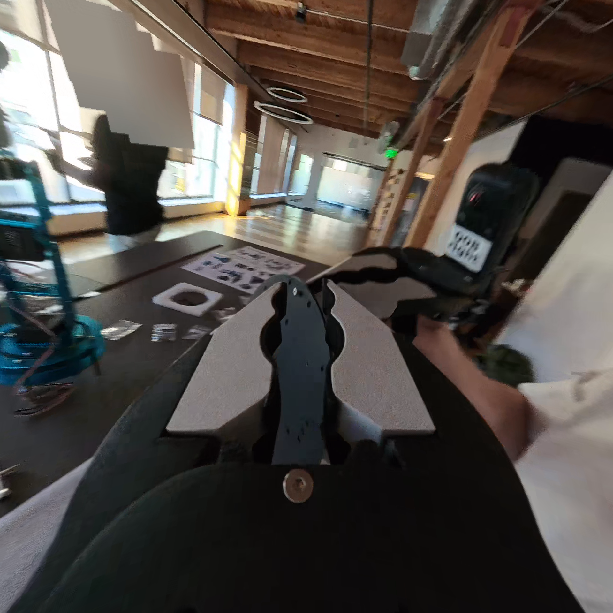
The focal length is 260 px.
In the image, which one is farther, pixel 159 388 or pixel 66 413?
pixel 66 413

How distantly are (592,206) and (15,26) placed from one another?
5719 millimetres

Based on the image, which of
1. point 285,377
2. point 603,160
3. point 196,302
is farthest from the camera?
point 603,160

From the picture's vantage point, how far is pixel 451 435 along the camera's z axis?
62 mm

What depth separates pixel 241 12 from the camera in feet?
13.42

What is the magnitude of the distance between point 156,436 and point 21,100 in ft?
14.84

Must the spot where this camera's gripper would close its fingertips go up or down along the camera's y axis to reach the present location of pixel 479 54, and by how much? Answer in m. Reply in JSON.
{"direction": "up", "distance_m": 2.649}

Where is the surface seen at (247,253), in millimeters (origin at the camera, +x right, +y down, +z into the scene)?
(-248, -224, 1083)

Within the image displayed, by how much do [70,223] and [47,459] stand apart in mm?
4150

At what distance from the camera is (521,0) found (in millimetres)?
1930

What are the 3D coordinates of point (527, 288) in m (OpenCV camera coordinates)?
(2.633, -0.219, 3.067)

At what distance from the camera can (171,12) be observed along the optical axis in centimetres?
349.6

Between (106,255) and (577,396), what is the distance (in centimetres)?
103.0

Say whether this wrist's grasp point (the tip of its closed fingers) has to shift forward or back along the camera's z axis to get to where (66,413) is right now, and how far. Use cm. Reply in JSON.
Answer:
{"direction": "forward", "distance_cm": 18.8}

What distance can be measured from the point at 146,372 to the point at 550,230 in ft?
20.65

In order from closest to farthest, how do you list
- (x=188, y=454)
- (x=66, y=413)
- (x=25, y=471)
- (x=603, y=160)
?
(x=188, y=454)
(x=25, y=471)
(x=66, y=413)
(x=603, y=160)

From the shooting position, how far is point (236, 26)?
4178 mm

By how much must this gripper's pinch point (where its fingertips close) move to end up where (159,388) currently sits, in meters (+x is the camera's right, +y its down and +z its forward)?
(-0.042, 0.038, -0.078)

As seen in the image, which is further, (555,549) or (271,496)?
(555,549)

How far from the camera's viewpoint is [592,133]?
3.92m

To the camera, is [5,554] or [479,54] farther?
[479,54]

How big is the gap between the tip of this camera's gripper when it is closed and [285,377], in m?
0.06

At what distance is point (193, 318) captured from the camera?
594 mm

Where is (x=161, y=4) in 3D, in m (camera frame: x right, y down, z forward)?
(-1.900, -3.954, 3.368)

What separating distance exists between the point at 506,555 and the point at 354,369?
0.154 feet

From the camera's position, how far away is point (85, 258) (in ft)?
9.51

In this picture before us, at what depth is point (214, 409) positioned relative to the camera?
0.226ft
